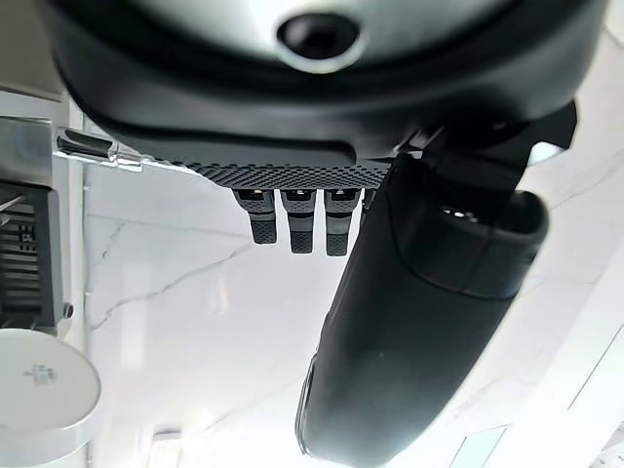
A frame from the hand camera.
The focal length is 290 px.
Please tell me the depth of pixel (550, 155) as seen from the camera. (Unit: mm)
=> Maybe 58 mm.
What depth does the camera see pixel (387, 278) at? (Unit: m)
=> Its depth is about 0.066 m.
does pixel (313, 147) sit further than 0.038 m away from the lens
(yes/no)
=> Yes
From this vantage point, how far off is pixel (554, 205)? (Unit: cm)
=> Around 86.2 cm.
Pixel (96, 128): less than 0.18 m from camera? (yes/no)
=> No
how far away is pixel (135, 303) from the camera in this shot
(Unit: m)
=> 0.639 m.
